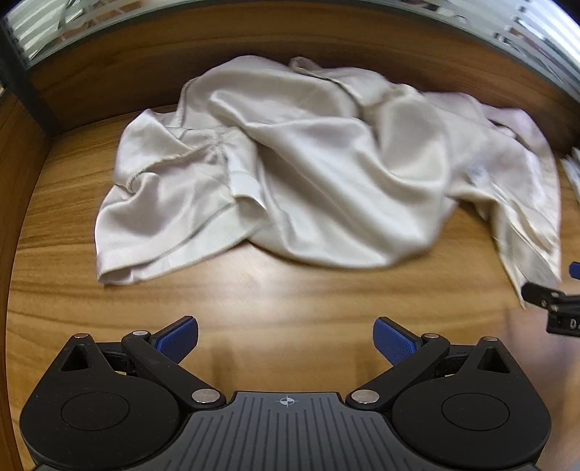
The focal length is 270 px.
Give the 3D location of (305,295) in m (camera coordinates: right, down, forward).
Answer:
(0.012, 0.038, 0.221)

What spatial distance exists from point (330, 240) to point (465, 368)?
17.5cm

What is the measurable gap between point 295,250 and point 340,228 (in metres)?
0.05

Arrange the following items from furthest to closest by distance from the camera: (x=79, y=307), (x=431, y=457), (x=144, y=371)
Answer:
(x=79, y=307), (x=144, y=371), (x=431, y=457)

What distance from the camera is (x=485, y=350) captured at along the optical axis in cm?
7.2

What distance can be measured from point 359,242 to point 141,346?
0.634 ft

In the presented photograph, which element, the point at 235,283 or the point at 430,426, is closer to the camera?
the point at 430,426

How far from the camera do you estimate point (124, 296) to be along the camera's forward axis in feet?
0.68

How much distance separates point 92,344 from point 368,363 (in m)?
0.20

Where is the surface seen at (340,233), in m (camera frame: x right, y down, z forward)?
(0.044, -0.014, 0.234)

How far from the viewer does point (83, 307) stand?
202 mm

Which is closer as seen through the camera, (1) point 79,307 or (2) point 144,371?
(2) point 144,371

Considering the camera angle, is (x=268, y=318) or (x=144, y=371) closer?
(x=144, y=371)

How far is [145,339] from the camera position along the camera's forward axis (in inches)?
3.56

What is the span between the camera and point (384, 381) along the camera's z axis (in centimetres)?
6.6

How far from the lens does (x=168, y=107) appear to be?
29.4cm

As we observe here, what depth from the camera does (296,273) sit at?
22.7 cm

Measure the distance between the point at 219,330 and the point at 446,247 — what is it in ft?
0.76

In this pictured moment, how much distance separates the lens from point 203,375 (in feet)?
0.63

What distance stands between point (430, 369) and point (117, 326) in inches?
9.34

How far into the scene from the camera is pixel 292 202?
24.3 cm

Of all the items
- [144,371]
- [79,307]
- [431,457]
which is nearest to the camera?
[431,457]

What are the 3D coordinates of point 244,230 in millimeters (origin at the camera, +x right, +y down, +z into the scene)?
(-39, -16, 229)
